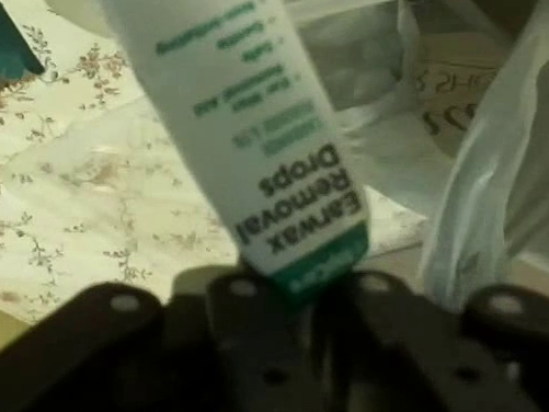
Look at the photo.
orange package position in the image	Can't see any orange package
white-and-green box (x, y)	(181, 16)
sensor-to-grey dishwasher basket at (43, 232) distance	No grey dishwasher basket in this image
